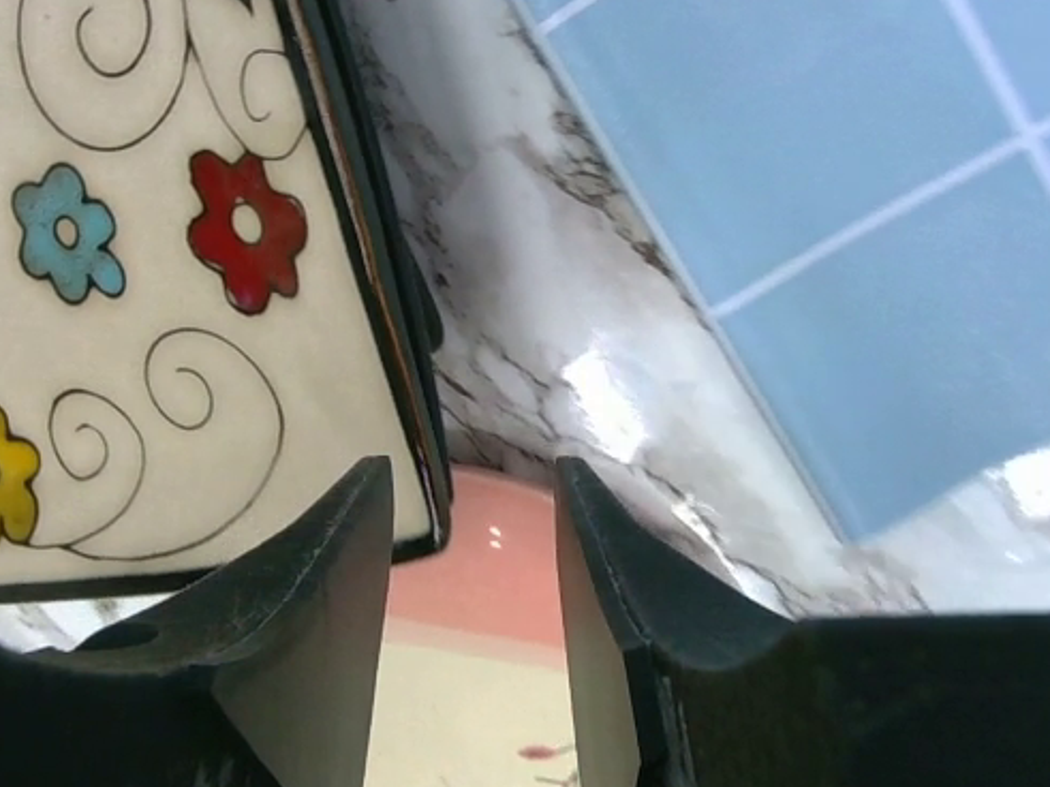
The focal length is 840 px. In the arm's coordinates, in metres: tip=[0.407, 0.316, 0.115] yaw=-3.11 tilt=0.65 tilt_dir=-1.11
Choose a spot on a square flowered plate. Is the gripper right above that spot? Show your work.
Square flowered plate: at (122, 309)
Going straight down, the gripper lands at: (586, 343)
Gap right in the image: about -0.106 m
Gap up in the image: about 0.016 m
Image right, in the arm's axes = (cos(yaw), sin(yaw)) = (cos(-3.11), sin(-3.11)) = (-1.000, -0.032)
Image up, in the arm's axes = (-sin(yaw), cos(yaw)) = (0.032, -1.000)
Move = gap right * image right + gap up * image up = -0.106 * (-1.000, -0.032) + 0.016 * (0.032, -1.000) = (0.107, -0.013) m
Goal = tip + move = (0.407, 0.316) + (0.107, -0.013) = (0.514, 0.303) m
Length of the move = sqrt(0.107^2 + (-0.013)^2) = 0.108 m
Lined up (within 0.02 m)? 0.108 >= 0.02, so no
